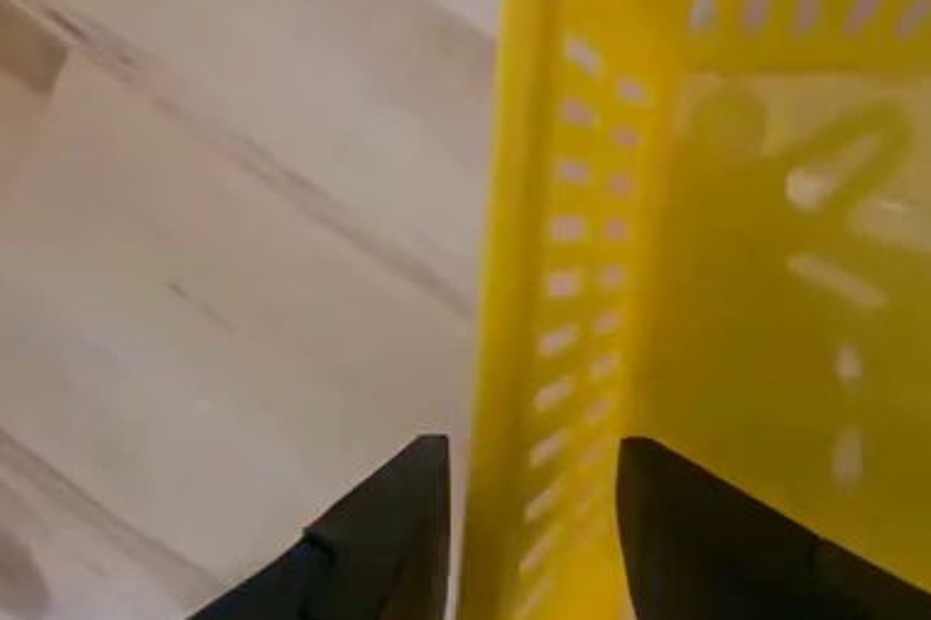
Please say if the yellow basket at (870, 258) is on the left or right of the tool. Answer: right
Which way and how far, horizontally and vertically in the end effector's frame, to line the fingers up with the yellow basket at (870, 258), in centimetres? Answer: 5.1 cm to the right; 2.5 cm up
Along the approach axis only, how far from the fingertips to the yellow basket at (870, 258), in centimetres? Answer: roughly 2.4 cm
